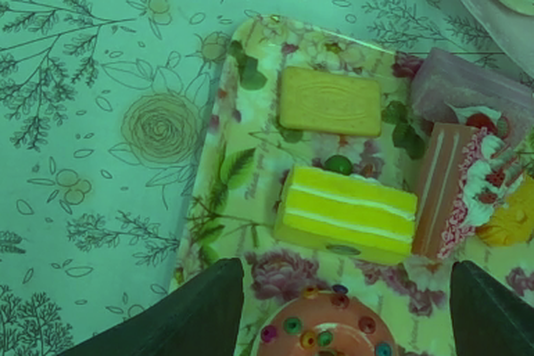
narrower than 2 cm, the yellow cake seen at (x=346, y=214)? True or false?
False
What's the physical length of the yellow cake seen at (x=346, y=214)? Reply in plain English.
The object referred to as the yellow cake seen at (x=346, y=214) is roughly 6.6 cm long.
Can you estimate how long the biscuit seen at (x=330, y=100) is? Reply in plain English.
End to end, the biscuit seen at (x=330, y=100) spans about 5.6 cm.
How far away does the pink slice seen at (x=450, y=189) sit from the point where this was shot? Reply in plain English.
Seen from the camera, the pink slice seen at (x=450, y=189) lies at a depth of 29.8 cm.
